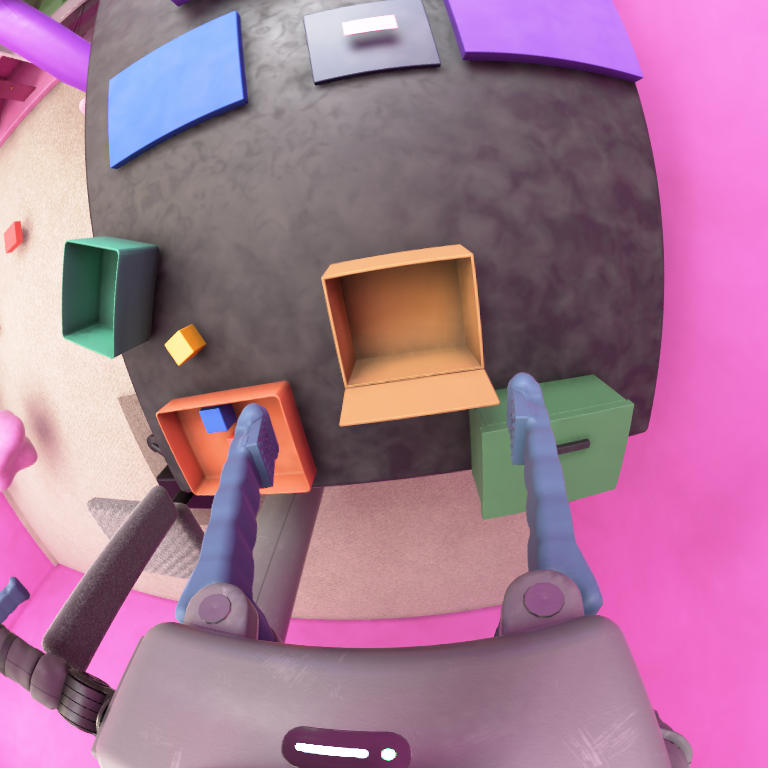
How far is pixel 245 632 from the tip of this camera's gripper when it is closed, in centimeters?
13.0

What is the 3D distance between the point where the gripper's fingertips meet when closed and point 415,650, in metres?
0.134

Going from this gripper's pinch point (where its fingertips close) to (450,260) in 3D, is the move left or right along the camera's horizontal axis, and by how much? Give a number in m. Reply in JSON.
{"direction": "right", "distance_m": 0.079}

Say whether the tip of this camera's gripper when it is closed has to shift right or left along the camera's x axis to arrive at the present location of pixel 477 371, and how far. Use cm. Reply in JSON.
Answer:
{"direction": "right", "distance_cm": 9.6}

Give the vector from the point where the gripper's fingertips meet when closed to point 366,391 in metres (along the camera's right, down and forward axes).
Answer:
(-0.020, -0.009, 0.173)

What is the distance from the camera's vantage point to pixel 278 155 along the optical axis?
1.116 feet

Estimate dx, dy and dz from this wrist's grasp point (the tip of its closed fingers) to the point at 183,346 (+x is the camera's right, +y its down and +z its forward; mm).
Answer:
(-274, -67, 225)

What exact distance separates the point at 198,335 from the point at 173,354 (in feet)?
0.150

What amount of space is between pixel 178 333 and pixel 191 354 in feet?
0.113

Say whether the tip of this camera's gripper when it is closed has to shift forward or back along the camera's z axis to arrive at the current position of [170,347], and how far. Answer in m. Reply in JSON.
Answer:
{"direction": "forward", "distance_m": 0.226}

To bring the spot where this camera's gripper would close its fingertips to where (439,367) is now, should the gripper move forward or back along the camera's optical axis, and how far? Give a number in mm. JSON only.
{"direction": "forward", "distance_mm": 187}

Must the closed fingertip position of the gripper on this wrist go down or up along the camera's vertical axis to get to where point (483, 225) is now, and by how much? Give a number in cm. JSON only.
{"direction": "up", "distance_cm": 21.0}

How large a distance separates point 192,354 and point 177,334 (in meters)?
0.035

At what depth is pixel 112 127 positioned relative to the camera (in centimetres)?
28.6

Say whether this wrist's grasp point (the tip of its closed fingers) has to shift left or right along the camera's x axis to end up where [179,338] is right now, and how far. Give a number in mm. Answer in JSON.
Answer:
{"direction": "left", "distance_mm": 279}

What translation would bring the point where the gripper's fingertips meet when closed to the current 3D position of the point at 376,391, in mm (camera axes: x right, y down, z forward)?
(-10, -9, 170)

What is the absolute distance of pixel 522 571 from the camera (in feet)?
5.714

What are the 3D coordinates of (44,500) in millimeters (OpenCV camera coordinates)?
(-3131, 1074, 1842)

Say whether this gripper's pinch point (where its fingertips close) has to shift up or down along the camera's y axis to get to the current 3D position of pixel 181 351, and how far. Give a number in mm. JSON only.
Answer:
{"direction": "up", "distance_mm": 61}

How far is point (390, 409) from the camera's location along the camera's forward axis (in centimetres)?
31.6
